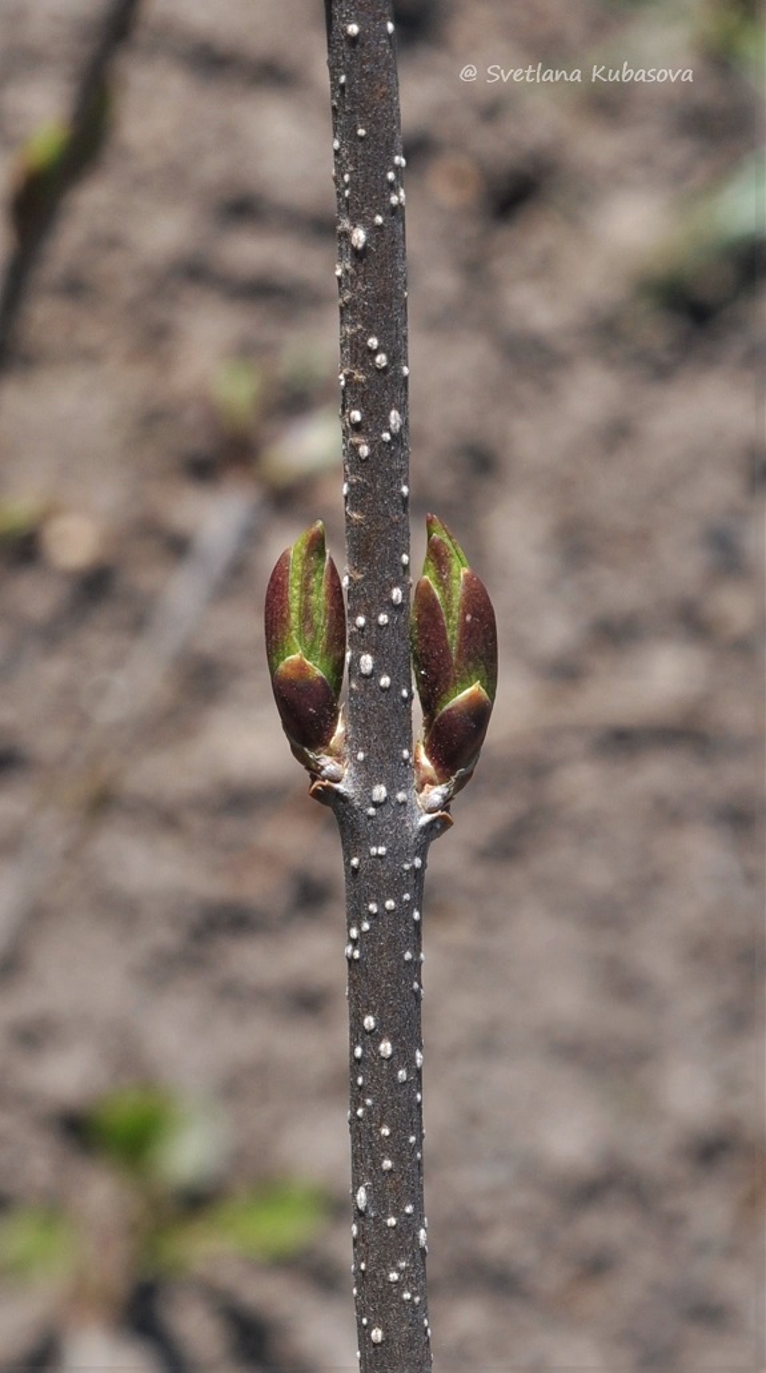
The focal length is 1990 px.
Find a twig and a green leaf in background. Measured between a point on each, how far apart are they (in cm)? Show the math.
Twig: at (381, 693), depth ~ 9.6 cm
Green leaf in background: at (244, 1228), depth ~ 25.6 cm
Gap in the image plane ~ 7.2 cm
Depth gap = 25.6 - 9.6 = 16.0 cm
Total distance = sqrt(gap in the image plane**2 + depth gap**2) = sqrt(7.2**2 + 16.0**2) = 17.5 cm
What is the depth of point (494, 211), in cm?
29.8
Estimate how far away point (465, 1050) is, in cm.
27.9
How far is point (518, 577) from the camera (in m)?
0.292
